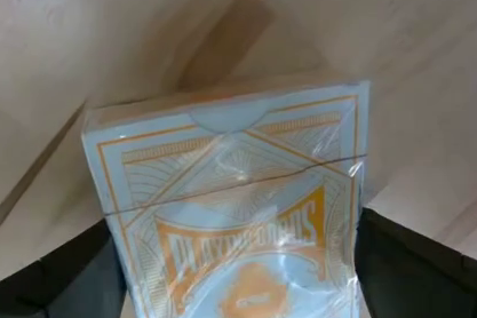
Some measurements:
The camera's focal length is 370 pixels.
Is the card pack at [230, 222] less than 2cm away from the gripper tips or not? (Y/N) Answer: N
